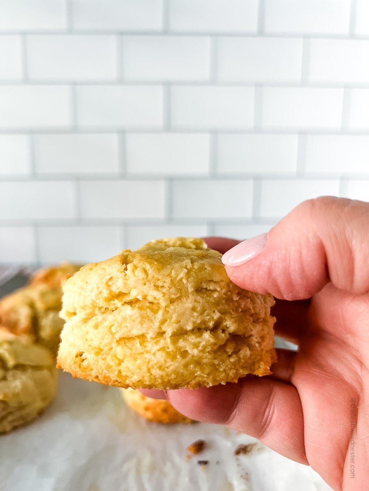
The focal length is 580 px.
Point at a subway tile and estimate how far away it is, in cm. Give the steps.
Pixel: (71, 57)
Endpoints: (27, 57), (116, 58)
Apparent size = √((116 − 27)² + (58 − 57)²) = 89 px
True size ≈ 15.0 cm
Depth = focal length × true size ÷ apparent size = 580 × 15.0 ÷ 89 = 97.8 cm
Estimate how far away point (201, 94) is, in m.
1.012
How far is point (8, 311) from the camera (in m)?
0.822
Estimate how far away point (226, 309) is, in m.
0.540
